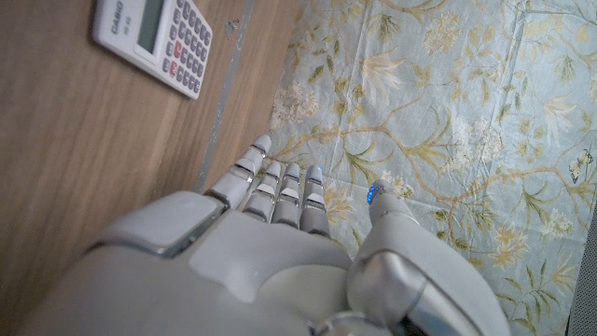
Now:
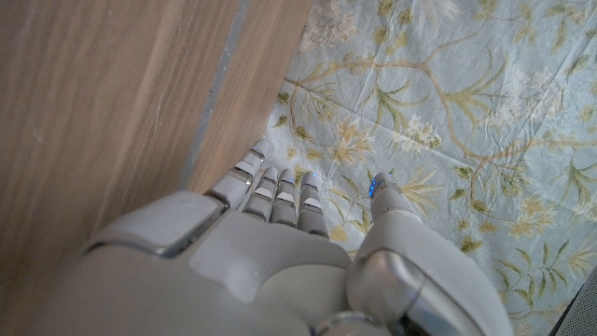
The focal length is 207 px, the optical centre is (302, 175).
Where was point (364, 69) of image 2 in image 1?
[331, 138]
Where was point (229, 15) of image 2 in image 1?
[202, 147]
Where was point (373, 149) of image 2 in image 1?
[353, 208]
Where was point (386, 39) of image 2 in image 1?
[346, 110]
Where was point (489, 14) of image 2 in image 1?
[426, 82]
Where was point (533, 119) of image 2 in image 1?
[484, 160]
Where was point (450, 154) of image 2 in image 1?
[424, 201]
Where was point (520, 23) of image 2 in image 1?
[452, 86]
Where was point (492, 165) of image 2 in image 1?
[463, 204]
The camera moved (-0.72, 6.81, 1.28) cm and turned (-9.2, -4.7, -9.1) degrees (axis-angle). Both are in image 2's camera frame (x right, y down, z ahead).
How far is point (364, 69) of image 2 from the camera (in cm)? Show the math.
In image 1: (331, 138)
Lens distortion: small, but non-square pixels can throw off triangulation
Depth by eye ≈ 44.3 cm
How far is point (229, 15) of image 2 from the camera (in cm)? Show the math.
In image 1: (202, 147)
Lens distortion: small, but non-square pixels can throw off triangulation
Depth by eye ≈ 20.2 cm
